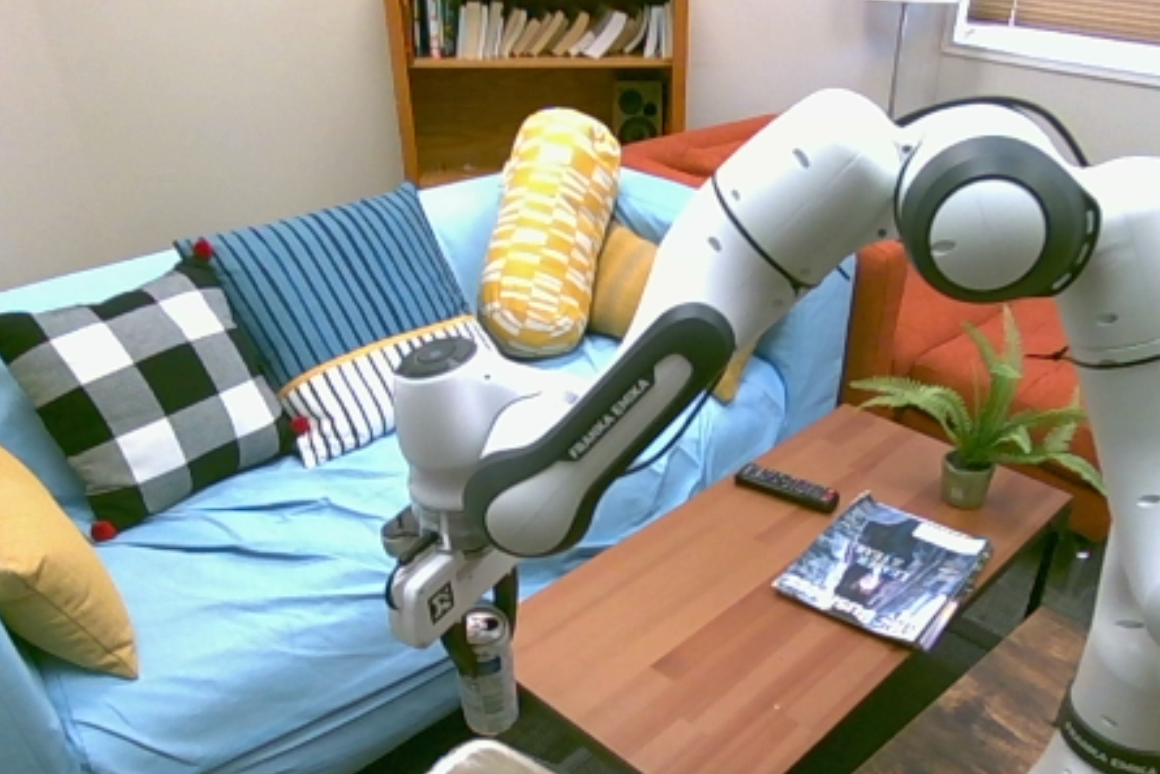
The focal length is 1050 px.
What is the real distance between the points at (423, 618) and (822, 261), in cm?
46.0
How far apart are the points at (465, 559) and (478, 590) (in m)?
0.05
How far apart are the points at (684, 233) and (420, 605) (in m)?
0.40
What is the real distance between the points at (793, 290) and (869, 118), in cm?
12.6
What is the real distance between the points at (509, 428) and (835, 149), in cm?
32.3
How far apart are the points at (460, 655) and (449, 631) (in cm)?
3.9
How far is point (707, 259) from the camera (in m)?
0.74
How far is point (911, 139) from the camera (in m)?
0.71
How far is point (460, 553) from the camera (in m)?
0.94
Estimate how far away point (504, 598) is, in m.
1.05
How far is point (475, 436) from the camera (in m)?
0.87
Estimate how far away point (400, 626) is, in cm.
92.9
